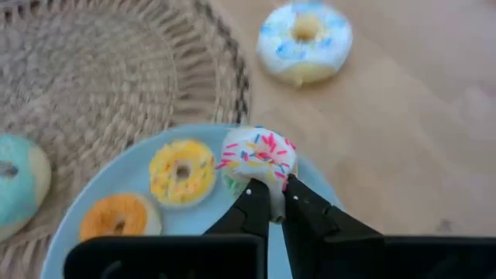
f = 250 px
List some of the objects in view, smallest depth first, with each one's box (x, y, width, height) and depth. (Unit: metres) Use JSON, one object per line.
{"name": "orange donut", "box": [80, 194, 82, 47], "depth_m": 0.162}
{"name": "teal donut", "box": [0, 134, 50, 107], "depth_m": 0.176}
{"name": "yellow donut", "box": [149, 140, 66, 67], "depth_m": 0.179}
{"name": "light blue plate", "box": [41, 124, 300, 155], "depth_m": 0.187}
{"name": "white and blue donut", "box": [257, 2, 96, 84], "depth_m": 0.225}
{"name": "woven placemat", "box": [0, 0, 250, 278], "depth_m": 0.248}

